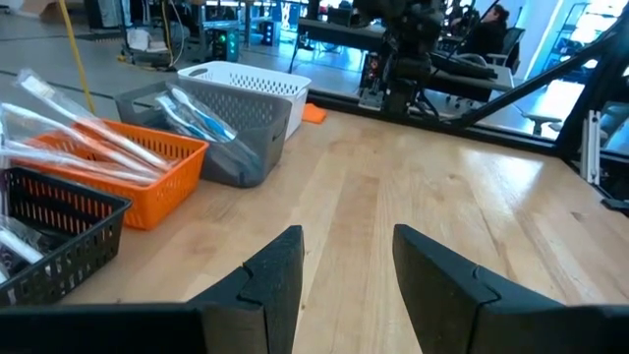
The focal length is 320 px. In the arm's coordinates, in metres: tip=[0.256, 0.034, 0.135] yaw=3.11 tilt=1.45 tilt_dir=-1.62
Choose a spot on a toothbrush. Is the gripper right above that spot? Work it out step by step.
Toothbrush: pixel (33, 85)
Where the gripper would land: below the image
Offset right in the image ≈ -0.321 m
Offset up in the image ≈ 0.267 m
Image right, in the arm's axes = (cos(yaw), sin(yaw)) = (cos(3.11), sin(3.11)) = (-1.000, 0.032)
Image up, in the arm's axes = (-sin(yaw), cos(yaw)) = (-0.032, -1.000)
Move = offset right × image right + offset up × image up = -0.321 × (-1.000, 0.032) + 0.267 × (-0.032, -1.000) = (0.312, -0.277) m
Target = tip + move = (0.256, 0.034) + (0.312, -0.277) = (0.568, -0.243) m
Distance to move = √(0.312² + (-0.277)²) = 0.417 m
Lined up (within 0.02 m)? 0.417 ≥ 0.02, so no
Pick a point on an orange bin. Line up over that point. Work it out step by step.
Orange bin: pixel (155, 198)
Where the gripper would land: below the image
Offset right in the image ≈ -0.146 m
Offset up in the image ≈ 0.161 m
Image right, in the arm's axes = (cos(yaw), sin(yaw)) = (cos(3.11), sin(3.11)) = (-1.000, 0.032)
Image up, in the arm's axes = (-sin(yaw), cos(yaw)) = (-0.032, -1.000)
Move = offset right × image right + offset up × image up = -0.146 × (-1.000, 0.032) + 0.161 × (-0.032, -1.000) = (0.141, -0.166) m
Target = tip + move = (0.256, 0.034) + (0.141, -0.166) = (0.397, -0.132) m
Distance to move = √(0.141² + (-0.166)²) = 0.218 m
Lined up before the move (within 0.02 m)? 0.218 ≥ 0.02, so no
